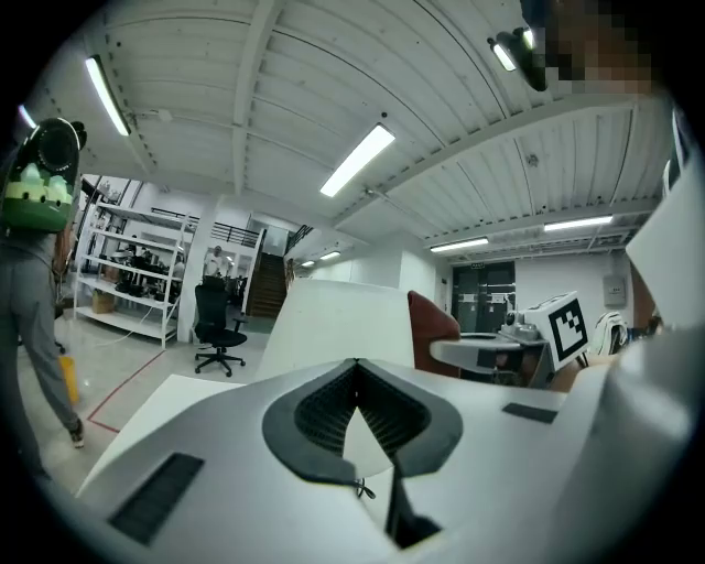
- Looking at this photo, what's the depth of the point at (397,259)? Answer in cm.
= 347.2
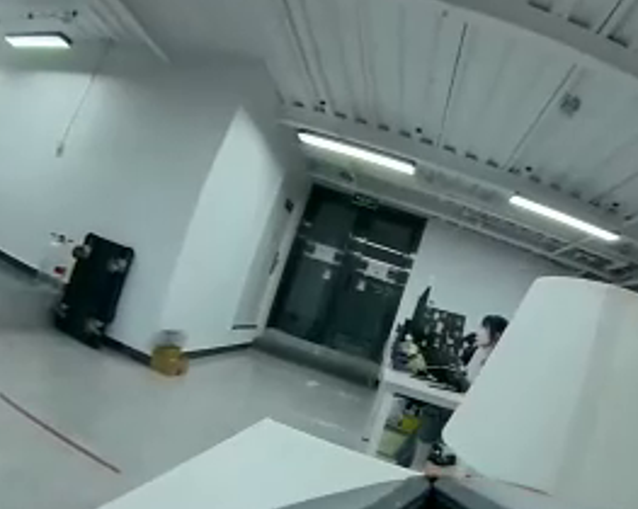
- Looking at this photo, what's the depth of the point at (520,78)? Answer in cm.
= 217.1
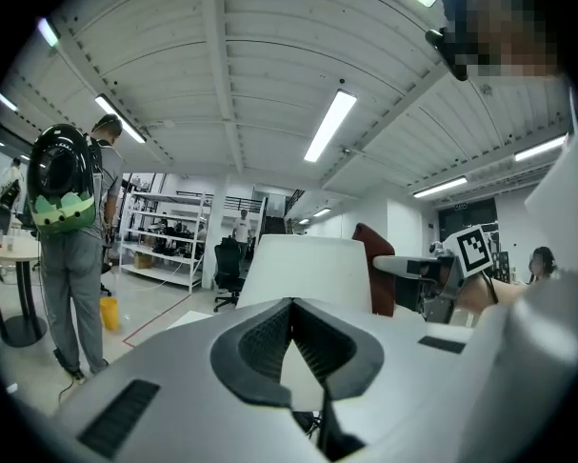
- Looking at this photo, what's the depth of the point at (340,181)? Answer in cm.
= 328.9
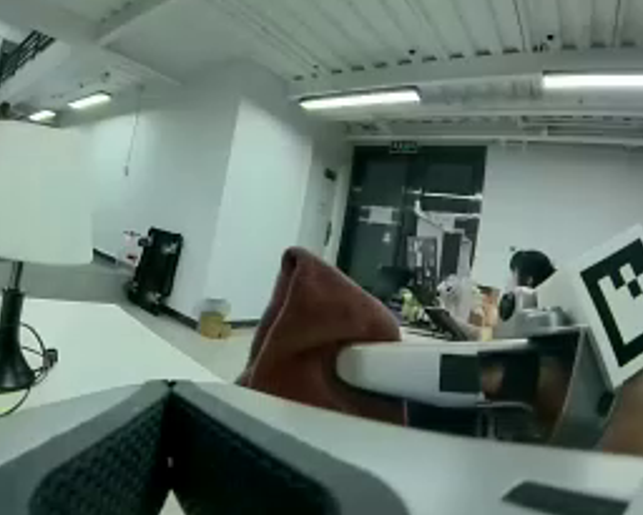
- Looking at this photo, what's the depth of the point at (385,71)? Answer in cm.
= 355.6
